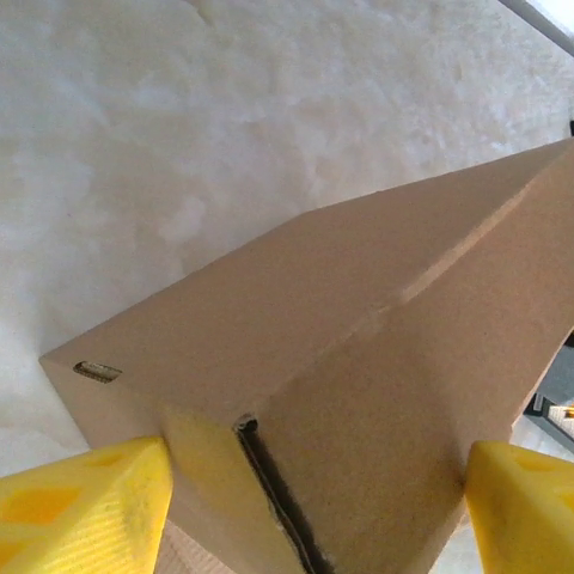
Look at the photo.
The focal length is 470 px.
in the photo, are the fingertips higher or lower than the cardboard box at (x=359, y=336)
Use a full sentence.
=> The fingertips are lower in the photo.
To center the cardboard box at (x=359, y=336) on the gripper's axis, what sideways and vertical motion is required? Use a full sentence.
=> Aiming the tool tip at the cardboard box at (x=359, y=336) without moving forward requires 0.7 centimeters to the right and 3.0 centimeters up.
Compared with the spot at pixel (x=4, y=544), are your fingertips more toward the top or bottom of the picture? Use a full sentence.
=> The fingertips are closer to the top edge than the spot at pixel (x=4, y=544).
